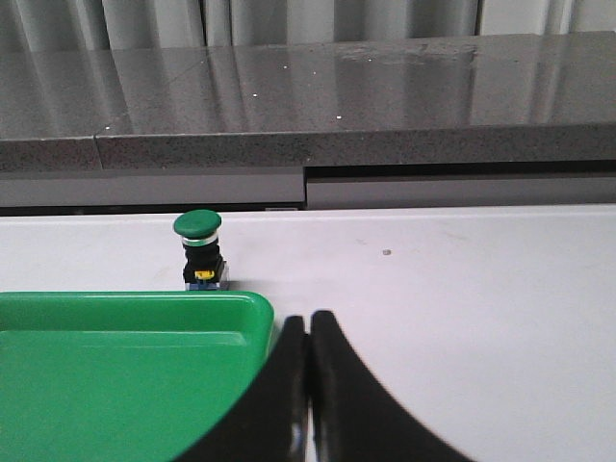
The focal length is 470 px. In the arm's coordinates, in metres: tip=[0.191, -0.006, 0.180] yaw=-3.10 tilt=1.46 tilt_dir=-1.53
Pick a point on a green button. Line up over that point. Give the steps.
Green button: at (195, 223)
Going straight down, the gripper lands: below the picture
Error right in the picture ≈ -0.095 m
Error up in the picture ≈ 0.245 m
Picture right, in the arm's axes = (cos(yaw), sin(yaw)) = (cos(-3.10), sin(-3.10)) = (-0.999, -0.042)
Picture up, in the arm's axes = (-sin(yaw), cos(yaw)) = (0.042, -0.999)
Move = error right × picture right + error up × picture up = -0.095 × (-0.999, -0.042) + 0.245 × (0.042, -0.999) = (0.105, -0.241) m
Target = tip + move = (0.191, -0.006) + (0.105, -0.241) = (0.296, -0.247) m
Length of the move = √(0.105² + (-0.241)²) = 0.263 m
Lined up before moving (within 0.02 m)? 0.263 ≥ 0.02, so no
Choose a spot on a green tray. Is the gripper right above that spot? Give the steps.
Green tray: at (125, 375)
Going straight down, the gripper lands: below the picture
Error right in the picture ≈ -0.139 m
Error up in the picture ≈ 0.164 m
Picture right, in the arm's axes = (cos(yaw), sin(yaw)) = (cos(-3.10), sin(-3.10)) = (-0.999, -0.042)
Picture up, in the arm's axes = (-sin(yaw), cos(yaw)) = (0.042, -0.999)
Move = error right × picture right + error up × picture up = -0.139 × (-0.999, -0.042) + 0.164 × (0.042, -0.999) = (0.146, -0.158) m
Target = tip + move = (0.191, -0.006) + (0.146, -0.158) = (0.337, -0.164) m
Length of the move = √(0.146² + (-0.158)²) = 0.215 m
Lined up (within 0.02 m)? 0.215 ≥ 0.02, so no
